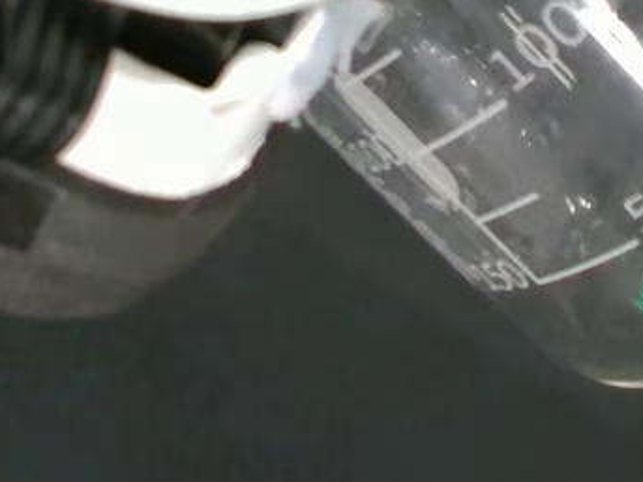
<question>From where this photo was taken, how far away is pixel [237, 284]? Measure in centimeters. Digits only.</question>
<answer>26.0</answer>
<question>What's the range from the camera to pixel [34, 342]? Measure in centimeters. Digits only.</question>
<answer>24.4</answer>
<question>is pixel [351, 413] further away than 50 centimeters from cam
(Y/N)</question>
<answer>N.</answer>
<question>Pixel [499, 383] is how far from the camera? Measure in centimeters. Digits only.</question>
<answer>27.6</answer>
